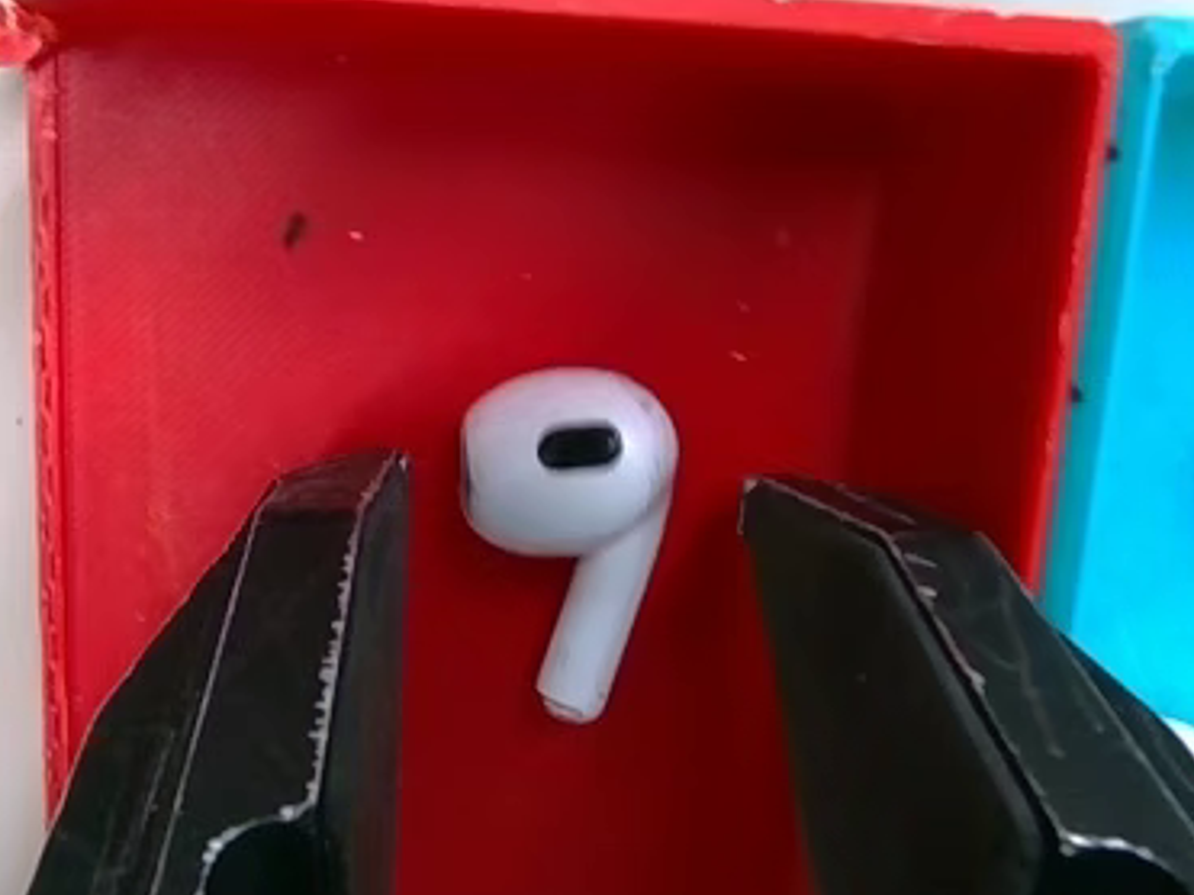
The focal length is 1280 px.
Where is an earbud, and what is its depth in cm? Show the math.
Pixel: (561, 500)
Opposite edges: (569, 368), (569, 722)
Span in the image = 722 − 368 = 354 px
Physical span ≈ 3.0 cm
Depth = focal length × physical span ÷ span in the image = 1280 × 3.0 ÷ 354 = 10.8 cm
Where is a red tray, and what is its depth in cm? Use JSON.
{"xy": [168, 268], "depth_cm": 10.3}
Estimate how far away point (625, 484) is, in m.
0.100
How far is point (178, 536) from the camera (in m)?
0.107
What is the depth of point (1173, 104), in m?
0.106
